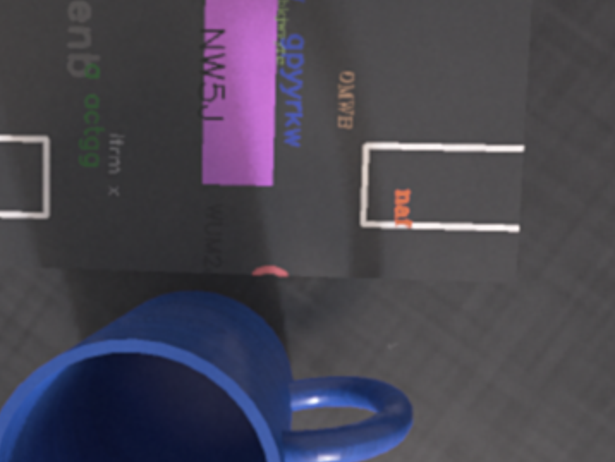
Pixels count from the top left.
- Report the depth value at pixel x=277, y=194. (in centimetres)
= 27.1
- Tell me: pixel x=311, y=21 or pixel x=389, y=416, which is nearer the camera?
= pixel x=389, y=416
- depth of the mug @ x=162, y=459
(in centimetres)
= 29.5
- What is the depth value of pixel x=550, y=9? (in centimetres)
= 29.2
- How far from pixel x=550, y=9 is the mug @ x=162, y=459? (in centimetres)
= 21.1
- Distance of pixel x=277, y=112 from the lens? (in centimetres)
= 27.0
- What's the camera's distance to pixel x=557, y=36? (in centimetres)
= 29.2
